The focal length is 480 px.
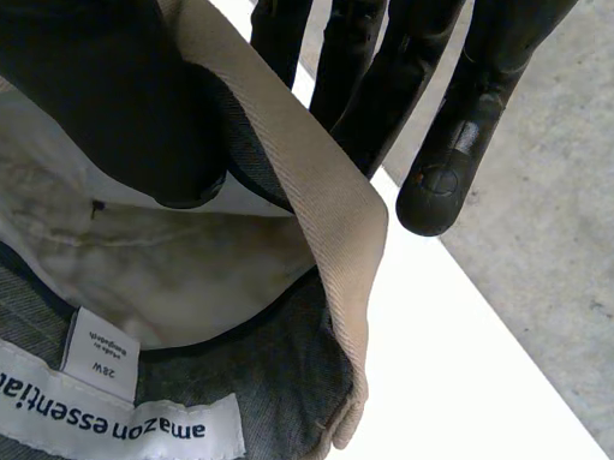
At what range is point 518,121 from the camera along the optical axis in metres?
0.617

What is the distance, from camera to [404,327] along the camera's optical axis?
17.36 inches

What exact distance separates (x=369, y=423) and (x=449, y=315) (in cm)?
24.8

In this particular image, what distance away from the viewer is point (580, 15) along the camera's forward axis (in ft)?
1.866

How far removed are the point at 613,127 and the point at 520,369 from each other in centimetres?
30.8

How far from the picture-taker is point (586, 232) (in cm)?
59.8

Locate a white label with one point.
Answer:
(83, 400)

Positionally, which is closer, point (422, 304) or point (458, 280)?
point (422, 304)

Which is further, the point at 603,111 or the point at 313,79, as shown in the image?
the point at 313,79

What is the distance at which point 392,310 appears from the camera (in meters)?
0.446

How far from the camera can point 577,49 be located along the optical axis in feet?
1.886

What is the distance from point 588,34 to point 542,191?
0.191 metres

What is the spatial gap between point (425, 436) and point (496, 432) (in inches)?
4.73

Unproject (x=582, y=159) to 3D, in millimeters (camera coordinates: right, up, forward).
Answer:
(335, 87, 589)

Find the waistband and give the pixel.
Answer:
(311, 191)

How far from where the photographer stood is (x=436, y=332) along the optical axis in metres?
0.486

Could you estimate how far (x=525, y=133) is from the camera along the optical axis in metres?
0.615

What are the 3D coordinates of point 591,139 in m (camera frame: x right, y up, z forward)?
(0.342, 0.109, 0.581)
